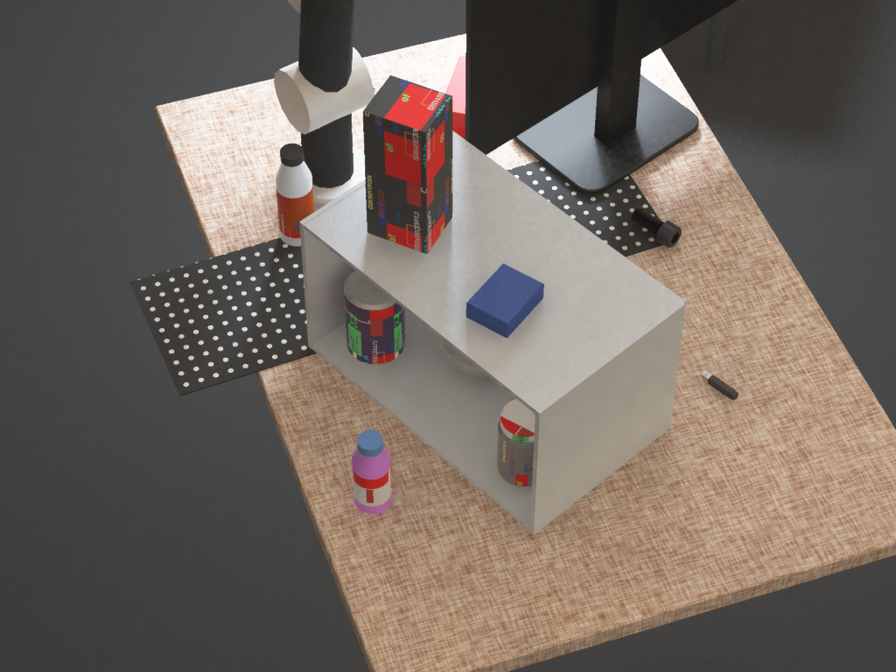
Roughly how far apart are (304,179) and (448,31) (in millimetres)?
1427

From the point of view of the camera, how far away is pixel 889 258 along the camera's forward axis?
12.628ft

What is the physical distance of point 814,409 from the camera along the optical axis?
2768 millimetres

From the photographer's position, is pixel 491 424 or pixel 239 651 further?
pixel 239 651

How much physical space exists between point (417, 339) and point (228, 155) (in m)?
0.428

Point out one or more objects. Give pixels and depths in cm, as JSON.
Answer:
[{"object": "monitor", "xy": [576, 82], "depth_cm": 296.0}, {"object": "box", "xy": [409, 164], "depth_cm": 253.0}]

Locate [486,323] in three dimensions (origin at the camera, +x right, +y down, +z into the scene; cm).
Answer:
(4.4, -1.4, 254.6)

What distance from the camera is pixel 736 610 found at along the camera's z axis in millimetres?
3374

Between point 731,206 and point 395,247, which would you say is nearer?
point 395,247

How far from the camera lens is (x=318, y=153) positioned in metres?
2.924

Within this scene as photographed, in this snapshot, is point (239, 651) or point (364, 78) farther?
point (239, 651)

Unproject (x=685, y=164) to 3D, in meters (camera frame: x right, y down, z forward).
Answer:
(0.322, -0.233, 3.050)

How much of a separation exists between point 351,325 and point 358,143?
15.81 inches

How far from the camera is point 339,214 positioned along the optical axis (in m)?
2.671

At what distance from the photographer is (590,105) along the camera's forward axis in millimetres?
3108

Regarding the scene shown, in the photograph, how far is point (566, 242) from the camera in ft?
8.665

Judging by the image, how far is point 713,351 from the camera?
2830 millimetres

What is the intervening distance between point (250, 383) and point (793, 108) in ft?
3.780
